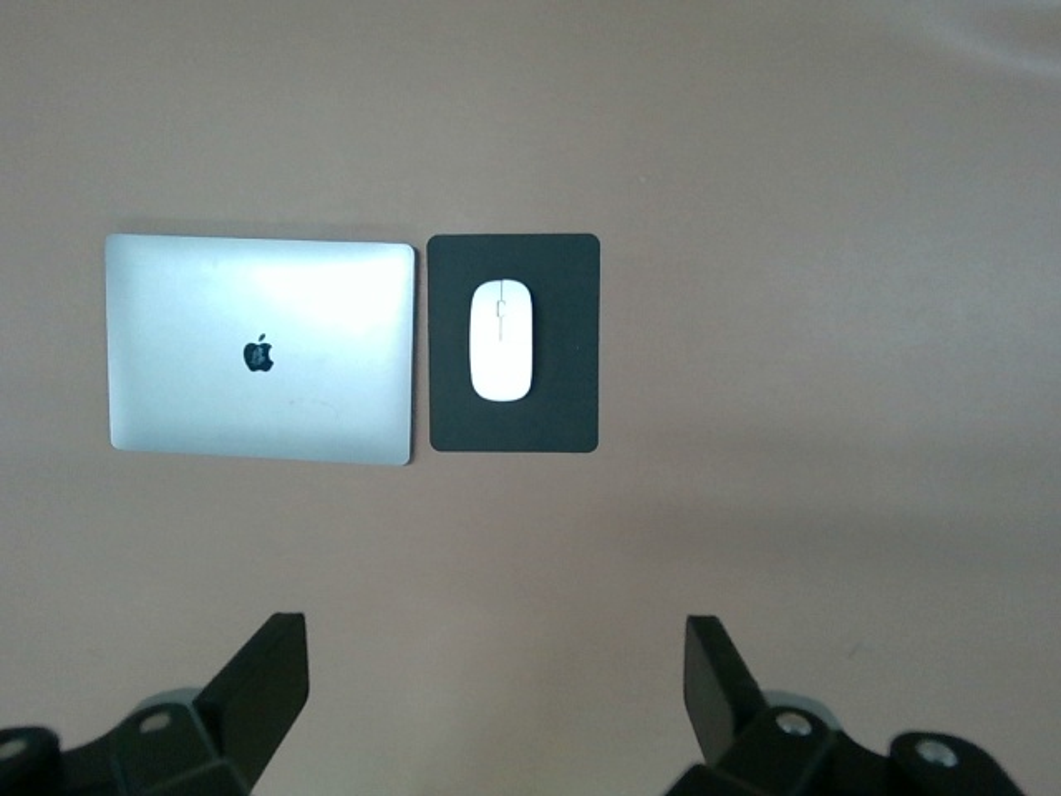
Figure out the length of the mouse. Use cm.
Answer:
approx. 11.4cm
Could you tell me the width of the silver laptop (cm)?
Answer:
approx. 20.8cm
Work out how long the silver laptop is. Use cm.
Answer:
approx. 30.4cm
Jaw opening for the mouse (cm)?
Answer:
approx. 6.0cm
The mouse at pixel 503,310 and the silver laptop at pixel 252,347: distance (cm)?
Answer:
approx. 24.6cm
